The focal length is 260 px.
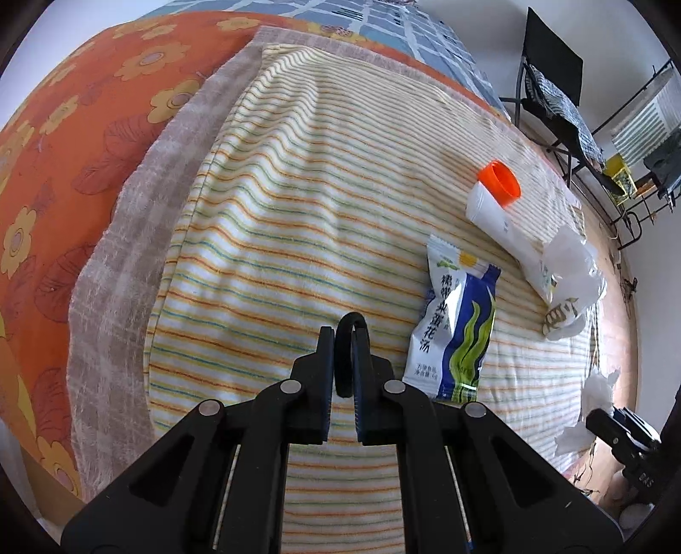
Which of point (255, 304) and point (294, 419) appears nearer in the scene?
point (294, 419)

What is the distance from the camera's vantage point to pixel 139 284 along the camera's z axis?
0.349 ft

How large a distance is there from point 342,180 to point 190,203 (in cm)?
9.7

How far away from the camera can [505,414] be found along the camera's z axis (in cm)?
15.2

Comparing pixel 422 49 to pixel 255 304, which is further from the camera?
pixel 422 49

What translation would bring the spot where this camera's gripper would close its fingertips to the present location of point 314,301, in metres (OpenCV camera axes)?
(-0.014, -0.018, 0.004)

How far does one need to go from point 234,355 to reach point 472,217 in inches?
7.15

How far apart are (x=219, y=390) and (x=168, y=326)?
0.123 ft

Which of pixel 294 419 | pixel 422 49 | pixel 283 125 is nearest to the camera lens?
pixel 294 419

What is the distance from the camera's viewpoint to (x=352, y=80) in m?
0.215

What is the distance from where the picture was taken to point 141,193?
0.124m

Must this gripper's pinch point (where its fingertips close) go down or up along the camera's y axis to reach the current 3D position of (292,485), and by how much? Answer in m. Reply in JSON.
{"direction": "down", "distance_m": 0.077}

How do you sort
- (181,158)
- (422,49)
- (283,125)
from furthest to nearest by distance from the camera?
(422,49)
(283,125)
(181,158)

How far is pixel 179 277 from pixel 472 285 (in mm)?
164

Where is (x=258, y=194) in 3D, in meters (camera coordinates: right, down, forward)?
(-0.048, -0.043, 0.142)

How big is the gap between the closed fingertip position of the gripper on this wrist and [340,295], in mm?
23

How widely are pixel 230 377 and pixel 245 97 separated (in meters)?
0.192

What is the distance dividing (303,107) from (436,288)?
166mm

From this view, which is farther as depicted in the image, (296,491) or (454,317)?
(454,317)

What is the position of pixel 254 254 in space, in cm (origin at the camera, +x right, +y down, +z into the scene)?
(-4.6, -0.8, 13.2)

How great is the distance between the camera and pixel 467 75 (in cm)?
46.0

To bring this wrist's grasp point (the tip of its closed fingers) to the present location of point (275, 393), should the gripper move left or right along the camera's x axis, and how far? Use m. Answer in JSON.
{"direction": "left", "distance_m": 0.020}

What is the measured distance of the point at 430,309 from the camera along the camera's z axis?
14.4 centimetres

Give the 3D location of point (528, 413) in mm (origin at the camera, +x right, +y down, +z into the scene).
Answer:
(164, 126, 160)

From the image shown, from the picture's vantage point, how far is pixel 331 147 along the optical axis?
0.174 metres

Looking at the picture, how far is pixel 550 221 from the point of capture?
0.267 metres

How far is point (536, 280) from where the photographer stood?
19.2 cm
